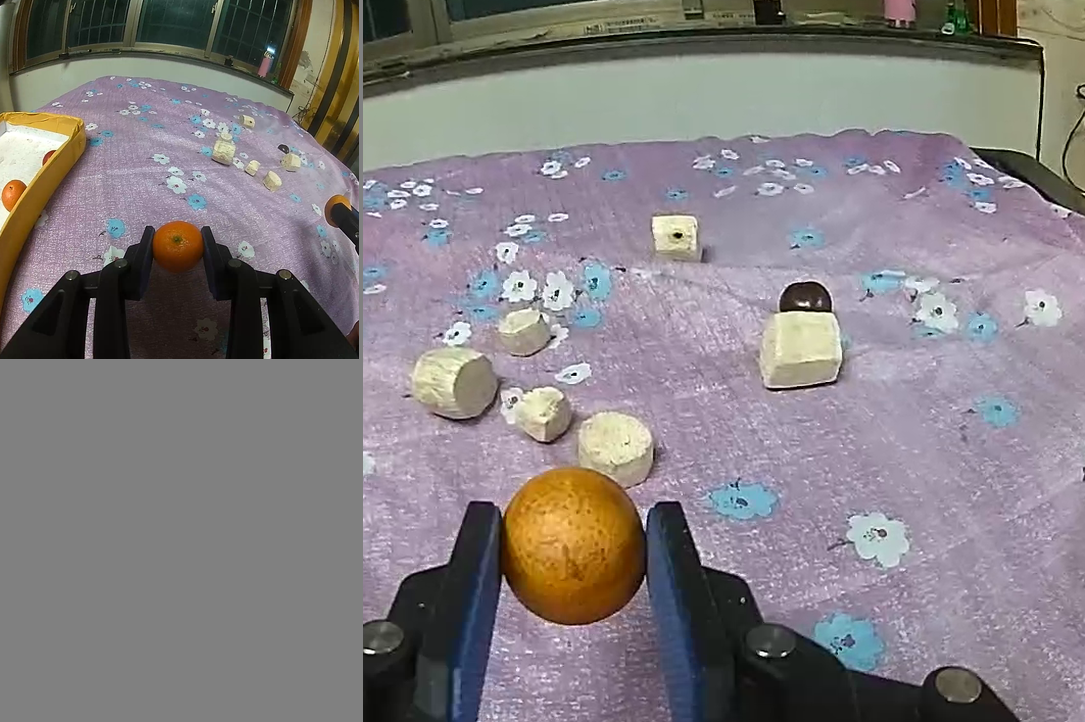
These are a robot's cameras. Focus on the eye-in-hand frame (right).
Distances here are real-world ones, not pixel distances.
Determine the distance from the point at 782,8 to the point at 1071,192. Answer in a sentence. The estimated distance from the point at 1071,192 to the point at 782,8 is 87.0 centimetres.
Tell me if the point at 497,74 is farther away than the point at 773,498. yes
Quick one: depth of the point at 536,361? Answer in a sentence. Measured from the camera, the point at 536,361 is 30.5 centimetres away.
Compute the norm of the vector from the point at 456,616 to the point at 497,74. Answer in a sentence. The distance separating the point at 456,616 and the point at 497,74 is roughly 138.5 centimetres.
